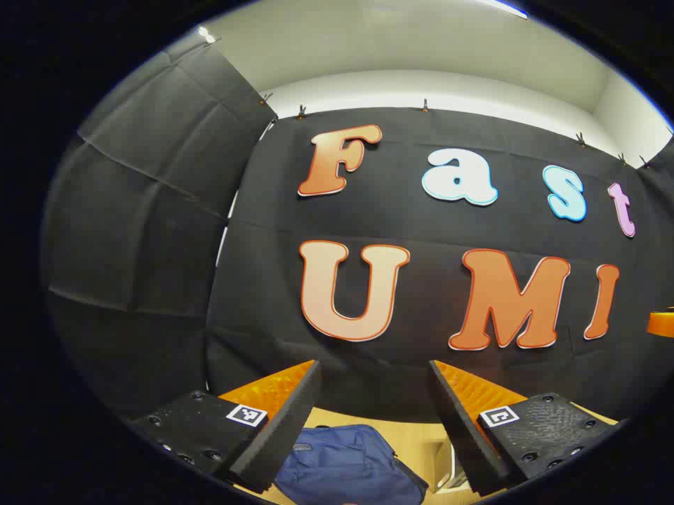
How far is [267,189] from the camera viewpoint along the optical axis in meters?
0.68

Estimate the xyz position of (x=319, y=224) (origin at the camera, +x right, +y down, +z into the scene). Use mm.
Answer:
(-52, -91, 631)

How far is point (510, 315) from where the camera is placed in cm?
46.7

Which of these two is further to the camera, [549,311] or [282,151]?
[282,151]

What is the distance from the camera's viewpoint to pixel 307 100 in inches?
29.48

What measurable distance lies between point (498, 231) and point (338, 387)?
0.72 m

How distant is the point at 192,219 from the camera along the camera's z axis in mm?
601

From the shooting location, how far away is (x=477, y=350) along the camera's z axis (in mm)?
488

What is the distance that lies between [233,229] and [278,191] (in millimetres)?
202

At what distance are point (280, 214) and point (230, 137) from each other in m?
0.40

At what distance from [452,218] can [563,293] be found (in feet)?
1.56

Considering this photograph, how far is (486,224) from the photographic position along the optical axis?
1.705 feet

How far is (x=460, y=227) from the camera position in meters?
0.54

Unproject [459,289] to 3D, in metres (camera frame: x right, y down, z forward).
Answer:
(0.320, 0.112, 0.522)

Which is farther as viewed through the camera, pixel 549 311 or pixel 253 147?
pixel 253 147

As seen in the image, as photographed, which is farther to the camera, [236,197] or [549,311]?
[236,197]

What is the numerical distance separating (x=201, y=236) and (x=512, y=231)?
37.96 inches

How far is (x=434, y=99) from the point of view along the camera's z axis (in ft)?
2.08

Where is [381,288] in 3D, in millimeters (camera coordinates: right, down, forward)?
(116, 108, 574)

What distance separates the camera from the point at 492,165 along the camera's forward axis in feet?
1.75

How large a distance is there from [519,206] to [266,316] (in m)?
0.86
